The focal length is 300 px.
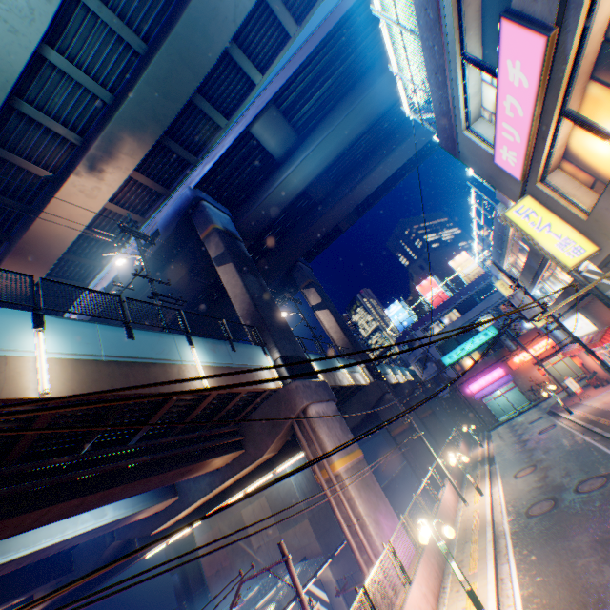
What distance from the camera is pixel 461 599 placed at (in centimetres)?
932

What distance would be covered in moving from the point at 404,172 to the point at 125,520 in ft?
122

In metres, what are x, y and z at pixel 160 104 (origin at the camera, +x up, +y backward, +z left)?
(10.20, -15.51, 7.34)

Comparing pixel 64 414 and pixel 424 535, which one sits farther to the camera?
pixel 424 535

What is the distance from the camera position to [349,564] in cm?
2394

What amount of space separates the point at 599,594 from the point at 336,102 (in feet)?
90.6

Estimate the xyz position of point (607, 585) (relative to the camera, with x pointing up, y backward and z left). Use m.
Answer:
(-6.58, -7.15, -7.09)

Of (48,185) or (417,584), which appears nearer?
(417,584)

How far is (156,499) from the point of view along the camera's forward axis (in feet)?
53.3

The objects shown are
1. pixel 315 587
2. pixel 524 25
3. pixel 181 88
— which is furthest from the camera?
pixel 315 587

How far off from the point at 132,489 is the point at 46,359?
6802mm

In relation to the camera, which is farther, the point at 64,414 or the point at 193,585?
the point at 193,585

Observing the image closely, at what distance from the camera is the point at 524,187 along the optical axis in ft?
30.6

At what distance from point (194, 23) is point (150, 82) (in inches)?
130

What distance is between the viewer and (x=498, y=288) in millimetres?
29062

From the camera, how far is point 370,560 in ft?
40.9

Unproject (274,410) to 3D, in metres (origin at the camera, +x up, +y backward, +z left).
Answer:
(-5.30, -15.34, 1.51)

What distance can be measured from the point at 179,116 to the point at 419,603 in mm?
24284

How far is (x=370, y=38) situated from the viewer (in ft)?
68.1

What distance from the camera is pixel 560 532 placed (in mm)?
10062

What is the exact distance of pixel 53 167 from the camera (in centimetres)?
1678

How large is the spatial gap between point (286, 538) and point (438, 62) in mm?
30261

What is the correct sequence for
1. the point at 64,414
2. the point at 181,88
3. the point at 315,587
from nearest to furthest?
1. the point at 64,414
2. the point at 181,88
3. the point at 315,587
